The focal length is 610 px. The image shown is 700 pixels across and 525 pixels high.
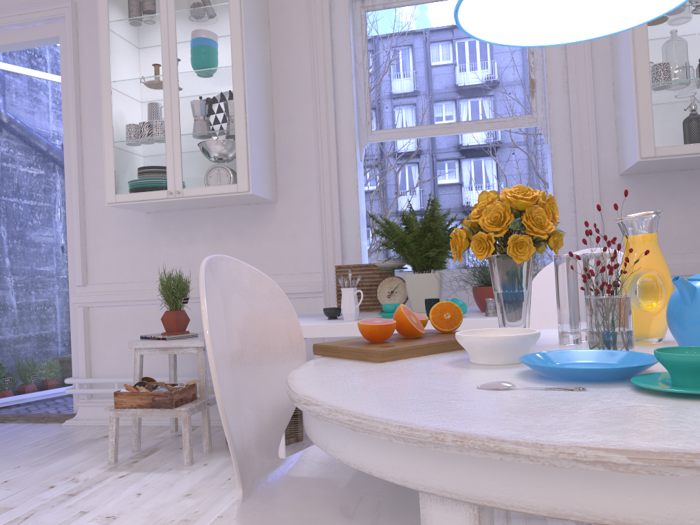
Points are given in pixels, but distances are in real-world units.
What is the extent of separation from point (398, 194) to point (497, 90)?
178 cm

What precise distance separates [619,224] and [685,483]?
0.79 m

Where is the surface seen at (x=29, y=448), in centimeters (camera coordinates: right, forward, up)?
(-163, 311, -95)

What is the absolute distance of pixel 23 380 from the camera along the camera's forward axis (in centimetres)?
433

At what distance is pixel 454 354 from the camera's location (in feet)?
3.94

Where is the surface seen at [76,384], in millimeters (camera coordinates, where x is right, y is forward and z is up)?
(-1621, 3615, -722)

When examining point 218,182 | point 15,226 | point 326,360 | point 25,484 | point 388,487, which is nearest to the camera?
point 388,487

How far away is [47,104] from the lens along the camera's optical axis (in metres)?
4.59

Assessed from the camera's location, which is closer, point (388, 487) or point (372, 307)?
point (388, 487)

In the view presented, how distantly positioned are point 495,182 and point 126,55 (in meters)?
4.22

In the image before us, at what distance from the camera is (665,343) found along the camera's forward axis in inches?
47.1

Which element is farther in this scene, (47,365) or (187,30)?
(47,365)

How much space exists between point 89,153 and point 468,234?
3.03 meters

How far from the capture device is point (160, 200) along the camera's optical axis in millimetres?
3160

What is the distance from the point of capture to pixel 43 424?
12.0ft

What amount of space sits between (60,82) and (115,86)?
5.88ft

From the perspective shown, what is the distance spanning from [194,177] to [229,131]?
0.96ft

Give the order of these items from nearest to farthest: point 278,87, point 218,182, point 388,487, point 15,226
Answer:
point 388,487 < point 218,182 < point 278,87 < point 15,226

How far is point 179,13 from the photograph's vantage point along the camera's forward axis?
10.3 ft

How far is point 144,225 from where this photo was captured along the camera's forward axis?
3.61 m

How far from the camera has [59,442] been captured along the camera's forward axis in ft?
10.6

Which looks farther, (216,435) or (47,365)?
(47,365)

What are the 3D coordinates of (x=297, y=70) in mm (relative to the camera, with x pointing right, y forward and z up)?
(-295, 3415, 1074)
